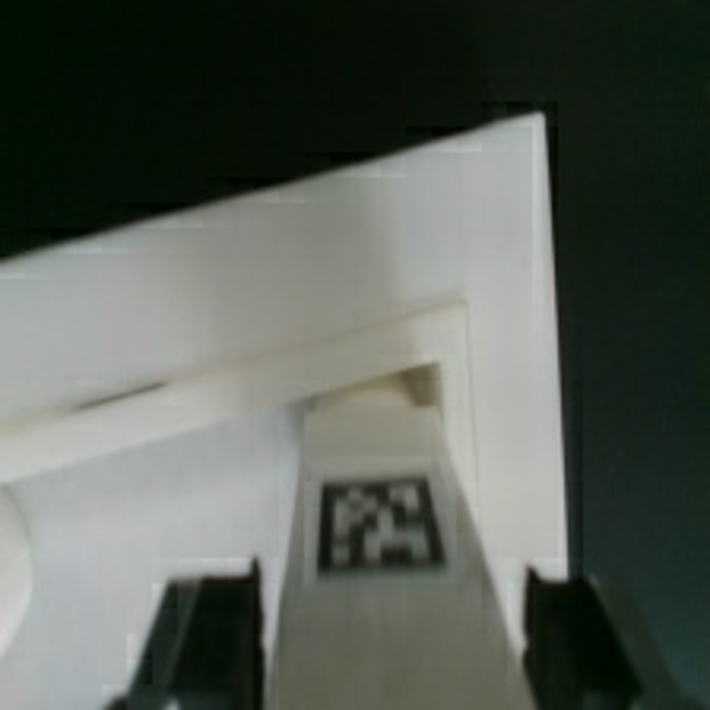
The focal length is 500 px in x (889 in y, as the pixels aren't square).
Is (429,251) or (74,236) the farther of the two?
(74,236)

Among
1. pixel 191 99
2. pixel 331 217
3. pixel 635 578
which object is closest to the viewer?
pixel 331 217

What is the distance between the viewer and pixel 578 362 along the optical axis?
14.7 cm

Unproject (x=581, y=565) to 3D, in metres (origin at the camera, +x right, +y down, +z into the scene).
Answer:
(0.068, 0.038, 0.155)

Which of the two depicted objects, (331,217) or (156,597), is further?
(156,597)

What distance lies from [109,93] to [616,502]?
15.9cm

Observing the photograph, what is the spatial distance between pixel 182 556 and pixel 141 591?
0.014 meters

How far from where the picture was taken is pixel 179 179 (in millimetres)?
136

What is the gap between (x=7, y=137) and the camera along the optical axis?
13.3cm

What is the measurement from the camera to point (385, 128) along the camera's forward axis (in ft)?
0.447

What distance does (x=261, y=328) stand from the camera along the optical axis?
115 mm

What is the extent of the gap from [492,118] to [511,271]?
34 mm

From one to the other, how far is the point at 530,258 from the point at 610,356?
4.8 centimetres

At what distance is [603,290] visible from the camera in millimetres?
144

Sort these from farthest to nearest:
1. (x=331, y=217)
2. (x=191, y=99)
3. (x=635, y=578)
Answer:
(x=635, y=578) > (x=191, y=99) > (x=331, y=217)

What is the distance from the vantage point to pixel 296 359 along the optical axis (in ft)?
0.383

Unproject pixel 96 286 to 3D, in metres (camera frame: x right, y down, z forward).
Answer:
(-0.059, -0.008, 0.113)

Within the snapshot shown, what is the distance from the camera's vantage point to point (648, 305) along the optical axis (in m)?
0.146

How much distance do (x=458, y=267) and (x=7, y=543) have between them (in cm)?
12.7

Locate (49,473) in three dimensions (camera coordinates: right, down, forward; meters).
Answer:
(-0.089, 0.020, 0.144)

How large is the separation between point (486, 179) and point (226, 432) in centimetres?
8.2

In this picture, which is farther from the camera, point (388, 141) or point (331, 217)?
point (388, 141)

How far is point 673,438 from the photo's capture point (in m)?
0.151
